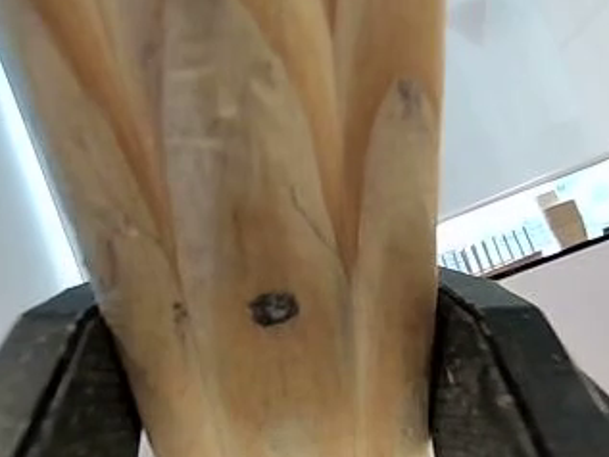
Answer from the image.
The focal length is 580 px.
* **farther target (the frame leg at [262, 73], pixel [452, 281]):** Pixel [452, 281]
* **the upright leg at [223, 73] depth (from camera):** 2.3 in
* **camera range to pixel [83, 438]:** 2.5 in
